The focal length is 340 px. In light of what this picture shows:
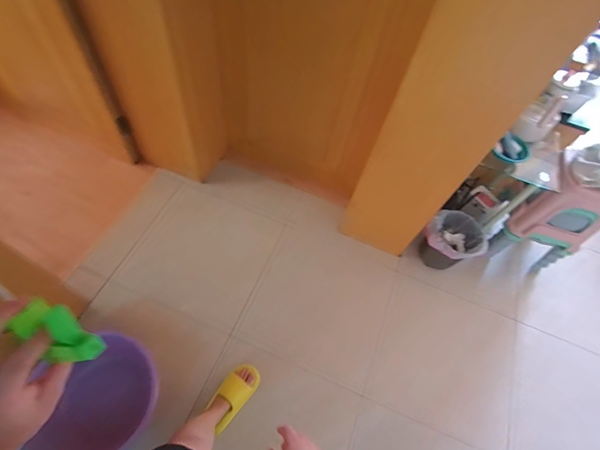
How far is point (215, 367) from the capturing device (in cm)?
139.8

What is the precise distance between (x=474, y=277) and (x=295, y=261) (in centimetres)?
91.6

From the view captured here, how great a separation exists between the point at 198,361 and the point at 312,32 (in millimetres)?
1403

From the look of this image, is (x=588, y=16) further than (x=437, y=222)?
No

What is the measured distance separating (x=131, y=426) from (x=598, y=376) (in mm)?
1971

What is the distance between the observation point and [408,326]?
5.380ft

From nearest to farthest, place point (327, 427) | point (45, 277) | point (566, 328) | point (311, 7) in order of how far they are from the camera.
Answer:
point (311, 7) < point (327, 427) < point (45, 277) < point (566, 328)

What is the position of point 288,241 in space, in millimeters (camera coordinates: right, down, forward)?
(-61, 87, 1724)

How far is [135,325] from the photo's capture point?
1496 millimetres

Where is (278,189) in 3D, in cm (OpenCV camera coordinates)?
(-12.1, -20.8, 193.8)

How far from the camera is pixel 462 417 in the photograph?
1.384 m

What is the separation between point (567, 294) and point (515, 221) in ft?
1.716

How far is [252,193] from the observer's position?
6.586 ft

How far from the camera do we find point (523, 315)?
5.681 ft

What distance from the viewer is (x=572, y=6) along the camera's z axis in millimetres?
723

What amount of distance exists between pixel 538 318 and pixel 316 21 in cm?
175.3

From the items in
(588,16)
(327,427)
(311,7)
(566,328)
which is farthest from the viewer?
(566,328)

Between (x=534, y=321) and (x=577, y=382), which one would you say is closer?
(x=577, y=382)

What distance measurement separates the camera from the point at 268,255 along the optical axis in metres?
1.665

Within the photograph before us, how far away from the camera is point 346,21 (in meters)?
1.197

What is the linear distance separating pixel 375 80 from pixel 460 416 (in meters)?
1.408

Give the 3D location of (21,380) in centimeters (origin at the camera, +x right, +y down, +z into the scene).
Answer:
(-23.4, 13.0, 28.2)

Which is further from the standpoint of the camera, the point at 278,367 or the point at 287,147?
the point at 287,147
